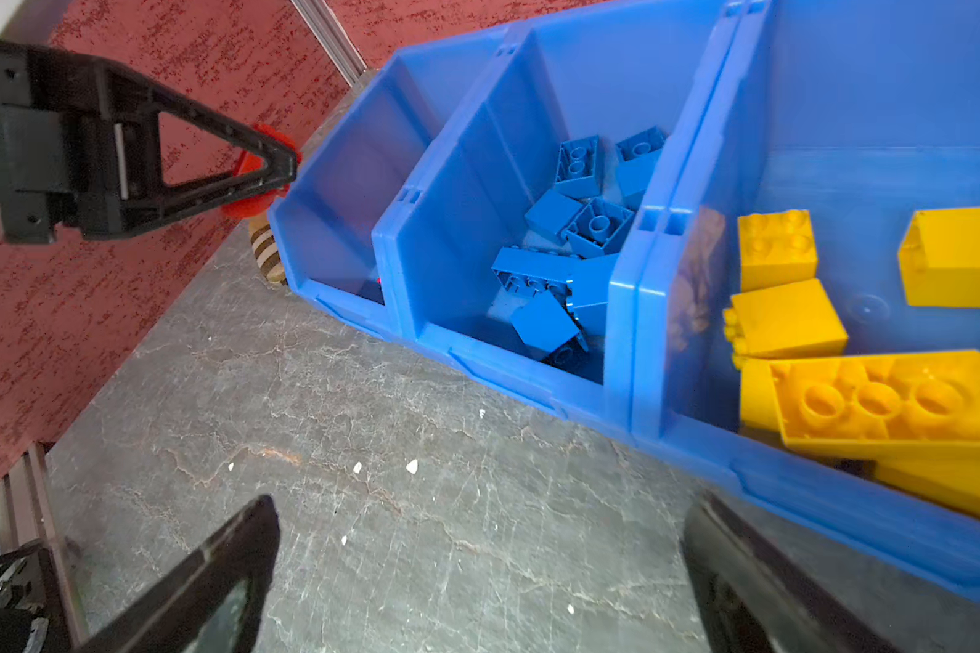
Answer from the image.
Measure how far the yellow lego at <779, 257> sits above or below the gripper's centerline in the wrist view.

0.7cm up.

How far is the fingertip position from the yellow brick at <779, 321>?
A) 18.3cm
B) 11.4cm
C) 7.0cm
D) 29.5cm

A

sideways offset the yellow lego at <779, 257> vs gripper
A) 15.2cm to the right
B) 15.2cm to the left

A

